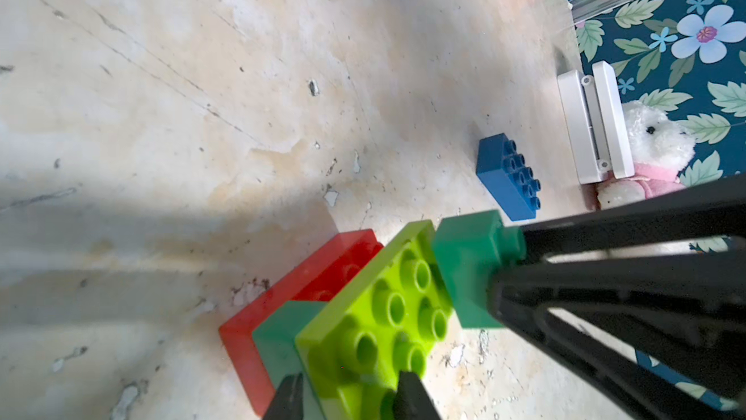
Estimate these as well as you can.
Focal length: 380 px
Q1. What planar nudge makes the fingers point straight at the lime-green brick at 374,333 in cm? Answer in JSON. Positive means right and down.
A1. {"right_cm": 0.5, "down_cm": -1.6}

Q2. Along the approach vector, what's the offset from the TCP to the blue brick at 503,172 in cm? Answer in JSON.
A2. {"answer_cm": 16.7}

Q3. Q: lateral offset of the blue brick at 503,172 from the end effector's fingertips. Measure in cm. Answer in JSON. Use signs: + is right.
A3. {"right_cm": 10.2}

